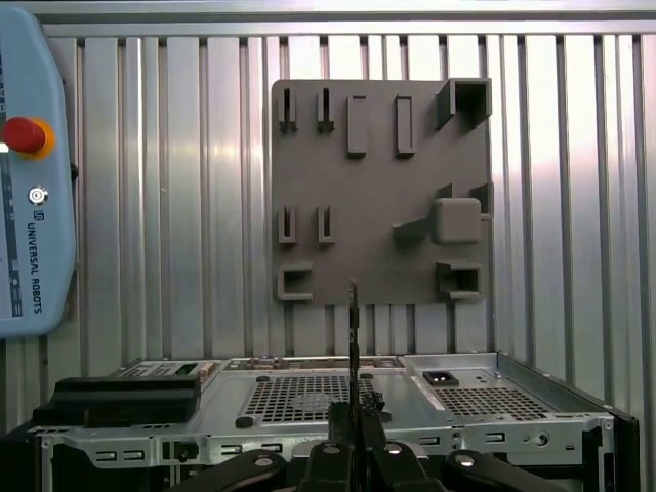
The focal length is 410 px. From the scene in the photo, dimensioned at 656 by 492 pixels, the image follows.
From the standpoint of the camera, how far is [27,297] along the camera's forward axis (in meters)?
0.35

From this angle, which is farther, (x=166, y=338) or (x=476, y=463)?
(x=166, y=338)

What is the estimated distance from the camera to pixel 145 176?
1.275 feet

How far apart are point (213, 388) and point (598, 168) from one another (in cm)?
41.3

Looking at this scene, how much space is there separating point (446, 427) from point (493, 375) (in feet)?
0.52

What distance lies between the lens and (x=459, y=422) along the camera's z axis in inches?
9.16

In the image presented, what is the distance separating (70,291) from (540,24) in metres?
0.53

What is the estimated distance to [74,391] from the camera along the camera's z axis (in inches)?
10.02

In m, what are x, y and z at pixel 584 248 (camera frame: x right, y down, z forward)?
(0.256, -0.003, 0.399)

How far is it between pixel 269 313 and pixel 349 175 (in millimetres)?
152

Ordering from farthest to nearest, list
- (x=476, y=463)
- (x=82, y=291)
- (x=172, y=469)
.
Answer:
(x=82, y=291)
(x=172, y=469)
(x=476, y=463)

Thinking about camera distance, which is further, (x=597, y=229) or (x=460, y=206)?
(x=597, y=229)

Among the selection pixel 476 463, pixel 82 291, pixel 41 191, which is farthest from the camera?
pixel 82 291

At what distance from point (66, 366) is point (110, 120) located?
23.9 centimetres

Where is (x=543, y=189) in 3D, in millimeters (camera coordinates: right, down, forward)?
(215, -62, 400)

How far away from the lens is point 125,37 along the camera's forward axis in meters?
0.39

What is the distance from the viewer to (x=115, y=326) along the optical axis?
386 mm

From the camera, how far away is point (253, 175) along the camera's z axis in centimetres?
39.2

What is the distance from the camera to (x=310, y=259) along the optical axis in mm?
388

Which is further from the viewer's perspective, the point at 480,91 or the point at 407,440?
the point at 480,91

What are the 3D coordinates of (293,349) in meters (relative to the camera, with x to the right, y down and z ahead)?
(-0.032, 0.094, 0.393)

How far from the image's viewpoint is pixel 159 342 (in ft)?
1.27

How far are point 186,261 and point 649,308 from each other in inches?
18.10
